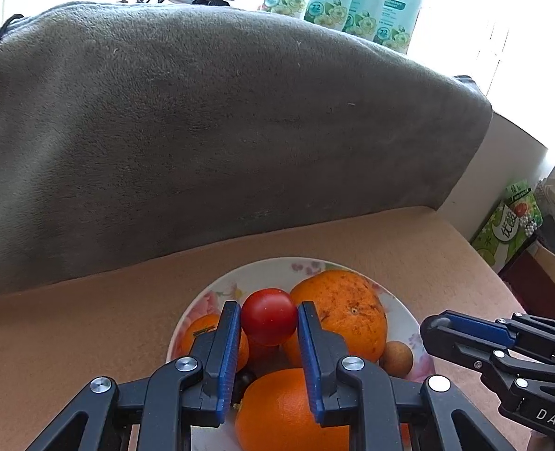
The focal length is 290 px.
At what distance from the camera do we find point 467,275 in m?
0.288

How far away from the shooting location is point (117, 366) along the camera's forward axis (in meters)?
0.149

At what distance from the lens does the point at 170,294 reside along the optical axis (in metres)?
0.194

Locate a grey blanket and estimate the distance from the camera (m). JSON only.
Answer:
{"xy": [182, 136], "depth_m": 0.146}

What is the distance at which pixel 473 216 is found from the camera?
544mm

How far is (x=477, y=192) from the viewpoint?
461 millimetres

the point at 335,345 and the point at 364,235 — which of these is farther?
the point at 364,235

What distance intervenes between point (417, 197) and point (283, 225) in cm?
19.6

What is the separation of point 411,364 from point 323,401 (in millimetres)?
130

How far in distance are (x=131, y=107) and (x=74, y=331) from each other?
0.154m

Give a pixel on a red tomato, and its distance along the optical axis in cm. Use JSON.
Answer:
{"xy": [269, 315], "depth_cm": 11.1}

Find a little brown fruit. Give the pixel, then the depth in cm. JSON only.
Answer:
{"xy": [398, 357], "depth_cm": 15.9}

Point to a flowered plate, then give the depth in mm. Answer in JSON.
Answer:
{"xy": [213, 299], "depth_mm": 180}

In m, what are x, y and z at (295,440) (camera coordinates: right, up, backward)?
(0.008, -0.090, -0.096)

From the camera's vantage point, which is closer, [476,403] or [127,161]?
[127,161]

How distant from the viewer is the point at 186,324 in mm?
160

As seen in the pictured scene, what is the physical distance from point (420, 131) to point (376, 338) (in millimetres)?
204

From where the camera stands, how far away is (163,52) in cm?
11.4

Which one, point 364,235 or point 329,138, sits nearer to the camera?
point 329,138

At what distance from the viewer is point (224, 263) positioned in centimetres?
22.4

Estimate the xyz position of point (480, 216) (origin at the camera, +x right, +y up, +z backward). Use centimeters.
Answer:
(50.1, 2.6, -57.6)
